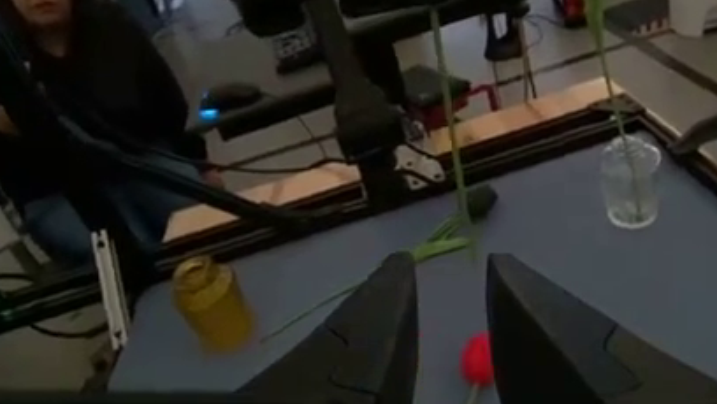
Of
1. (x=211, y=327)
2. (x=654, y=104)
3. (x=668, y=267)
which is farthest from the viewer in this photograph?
(x=654, y=104)

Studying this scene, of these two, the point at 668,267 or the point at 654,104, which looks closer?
the point at 668,267

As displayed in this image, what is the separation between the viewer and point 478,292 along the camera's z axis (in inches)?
24.18

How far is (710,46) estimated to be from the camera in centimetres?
255.2

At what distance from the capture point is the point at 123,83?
1.50 metres

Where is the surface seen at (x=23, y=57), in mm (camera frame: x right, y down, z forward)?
(-378, -165, 667)

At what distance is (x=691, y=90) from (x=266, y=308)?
7.539 feet

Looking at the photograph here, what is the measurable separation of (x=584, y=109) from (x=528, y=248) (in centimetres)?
29.0

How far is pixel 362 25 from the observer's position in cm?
105.3

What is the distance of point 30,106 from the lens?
673 mm

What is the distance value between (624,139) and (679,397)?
0.60 meters

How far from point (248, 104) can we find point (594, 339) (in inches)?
42.65

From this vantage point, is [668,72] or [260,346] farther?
[668,72]

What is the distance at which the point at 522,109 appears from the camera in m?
0.90

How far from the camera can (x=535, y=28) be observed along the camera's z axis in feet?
10.93

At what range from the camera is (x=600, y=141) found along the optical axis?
2.513 feet

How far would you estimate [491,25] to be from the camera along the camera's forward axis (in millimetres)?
3323

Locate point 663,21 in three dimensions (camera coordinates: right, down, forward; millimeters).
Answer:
(1634, -965, 2901)

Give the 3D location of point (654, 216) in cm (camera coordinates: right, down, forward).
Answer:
(33.2, 1.7, 61.7)

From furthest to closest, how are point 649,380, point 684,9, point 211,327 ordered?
point 684,9 → point 211,327 → point 649,380

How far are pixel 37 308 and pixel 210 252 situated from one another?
0.848 ft

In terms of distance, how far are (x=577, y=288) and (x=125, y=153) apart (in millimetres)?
553

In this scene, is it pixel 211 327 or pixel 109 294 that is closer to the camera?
pixel 211 327
